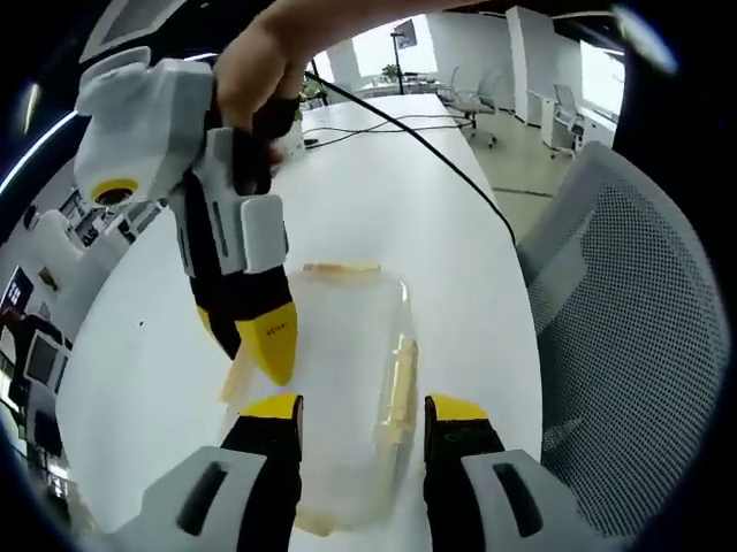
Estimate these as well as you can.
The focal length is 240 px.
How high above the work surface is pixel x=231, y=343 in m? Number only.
0.077
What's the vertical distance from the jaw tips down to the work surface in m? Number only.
0.076
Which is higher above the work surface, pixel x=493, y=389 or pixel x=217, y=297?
pixel x=217, y=297
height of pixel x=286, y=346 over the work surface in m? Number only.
0.105
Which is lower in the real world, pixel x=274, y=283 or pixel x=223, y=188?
pixel x=274, y=283
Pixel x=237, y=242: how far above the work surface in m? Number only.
0.155
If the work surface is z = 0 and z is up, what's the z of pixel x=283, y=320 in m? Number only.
0.115
